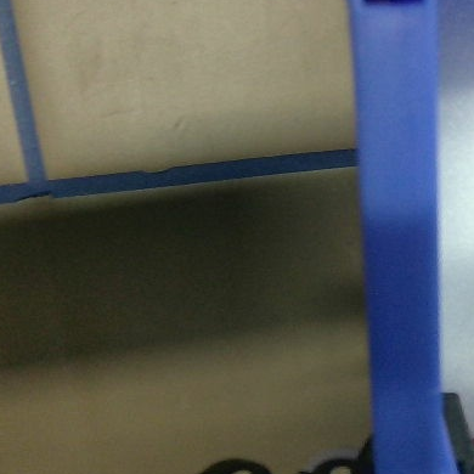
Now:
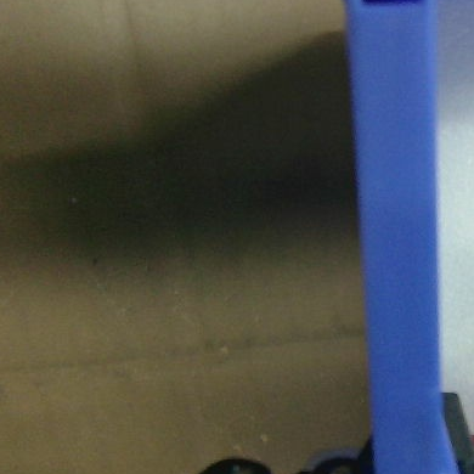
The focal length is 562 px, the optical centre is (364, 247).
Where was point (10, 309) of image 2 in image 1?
out of view
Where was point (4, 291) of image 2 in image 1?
out of view
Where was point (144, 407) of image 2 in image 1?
out of view
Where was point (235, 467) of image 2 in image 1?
on the gripper
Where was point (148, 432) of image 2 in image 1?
out of view
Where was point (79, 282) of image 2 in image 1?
out of view
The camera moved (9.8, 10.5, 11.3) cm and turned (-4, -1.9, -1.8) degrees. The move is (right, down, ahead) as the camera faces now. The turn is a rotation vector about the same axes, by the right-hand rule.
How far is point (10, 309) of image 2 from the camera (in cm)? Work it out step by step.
Same point in image 1: out of view, so can't triangulate
Estimated depth ~ 24.4 cm
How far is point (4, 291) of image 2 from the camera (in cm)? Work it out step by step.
Same point in image 1: out of view, so can't triangulate
Estimated depth ~ 24.1 cm
